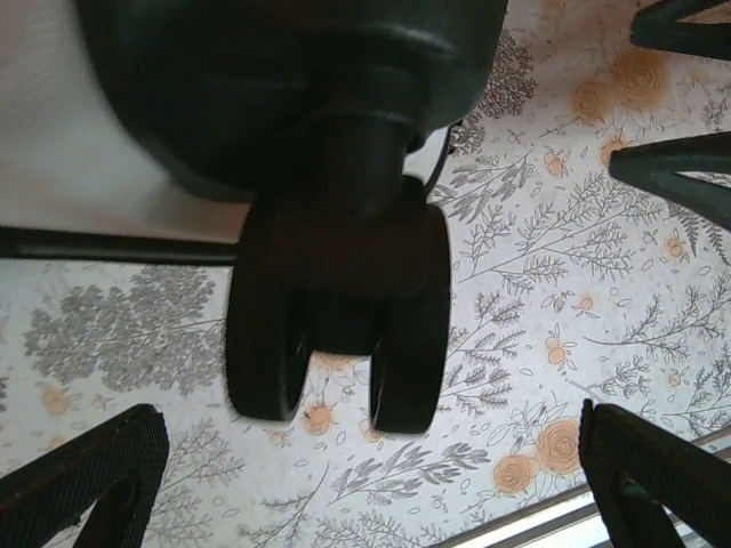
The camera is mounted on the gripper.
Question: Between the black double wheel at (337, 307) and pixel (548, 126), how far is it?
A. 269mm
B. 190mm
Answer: A

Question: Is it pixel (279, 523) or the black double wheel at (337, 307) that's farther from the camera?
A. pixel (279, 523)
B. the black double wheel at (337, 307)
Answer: A

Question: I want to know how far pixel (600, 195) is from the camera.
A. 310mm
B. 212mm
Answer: A

